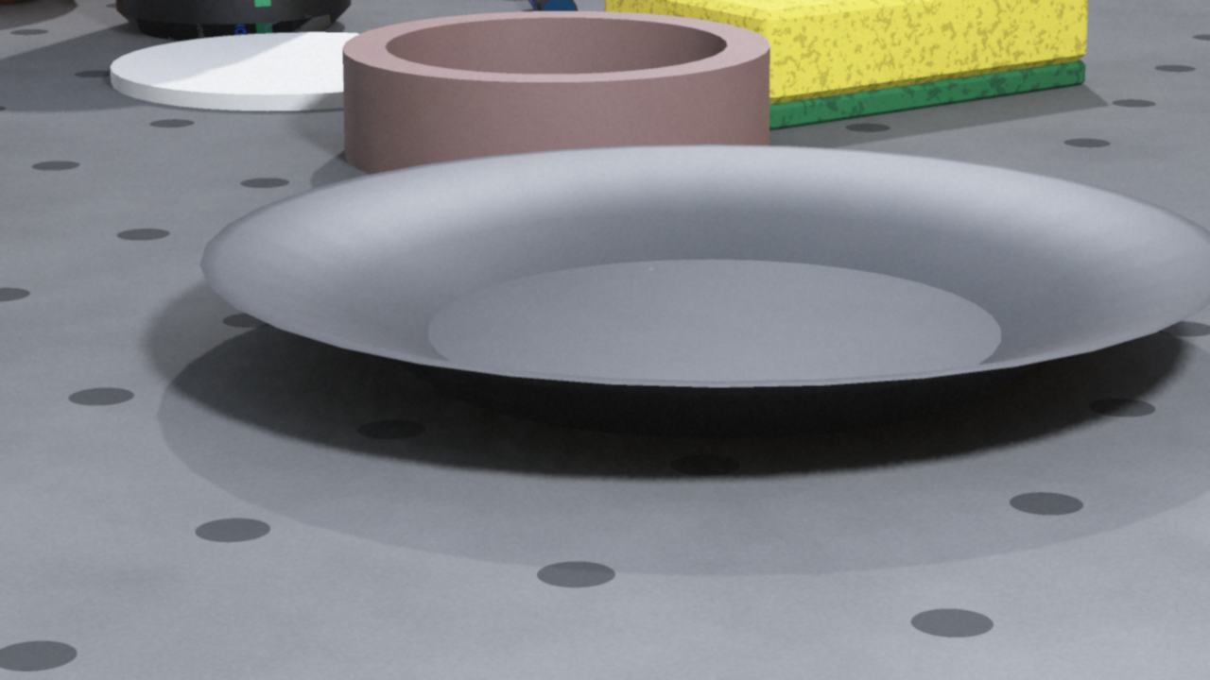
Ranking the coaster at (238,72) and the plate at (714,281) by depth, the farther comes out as the coaster.
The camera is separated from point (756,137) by 65.1 centimetres.
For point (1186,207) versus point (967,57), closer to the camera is point (1186,207).
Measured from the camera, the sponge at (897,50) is 70.7 centimetres away.
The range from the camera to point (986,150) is 66.8 centimetres.
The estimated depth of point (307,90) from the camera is 72.1 centimetres.
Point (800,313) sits 51.5 centimetres from the camera.
